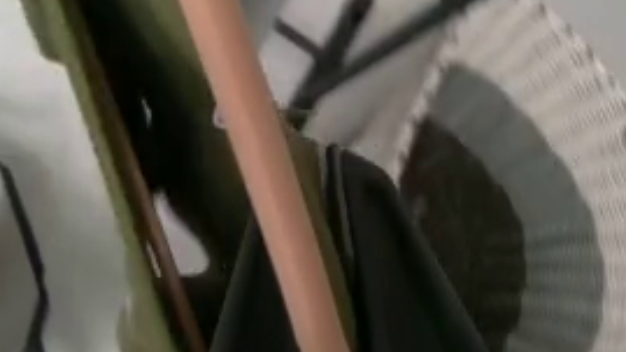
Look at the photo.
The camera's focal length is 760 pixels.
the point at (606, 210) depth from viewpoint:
909 millimeters
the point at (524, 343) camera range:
1024 millimeters
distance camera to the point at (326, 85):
1094 millimeters
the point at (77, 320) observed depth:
1037 millimeters
